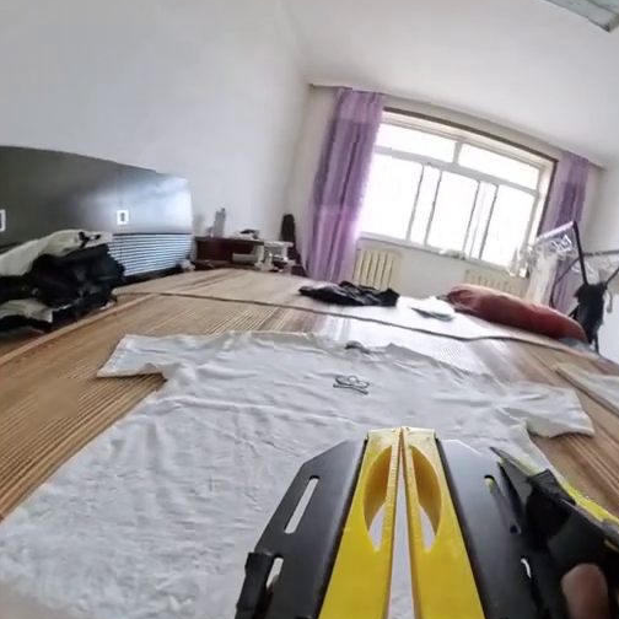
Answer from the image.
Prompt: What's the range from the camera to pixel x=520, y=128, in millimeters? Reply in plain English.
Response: From the lens, pixel x=520, y=128 is about 4504 millimeters away.

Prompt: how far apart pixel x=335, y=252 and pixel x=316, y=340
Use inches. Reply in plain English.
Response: Measured in 3D, the distance from pixel x=335, y=252 to pixel x=316, y=340 is 170.6 inches.

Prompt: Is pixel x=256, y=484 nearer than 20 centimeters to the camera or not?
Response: No.

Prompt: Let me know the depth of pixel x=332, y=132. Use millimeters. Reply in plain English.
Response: Pixel x=332, y=132 appears at a camera distance of 4957 millimeters.

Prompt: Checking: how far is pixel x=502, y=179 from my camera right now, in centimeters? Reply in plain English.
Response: Pixel x=502, y=179 is at a depth of 499.7 centimeters.

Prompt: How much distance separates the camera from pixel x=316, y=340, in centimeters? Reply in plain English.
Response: Pixel x=316, y=340 appears at a camera distance of 96.2 centimeters.

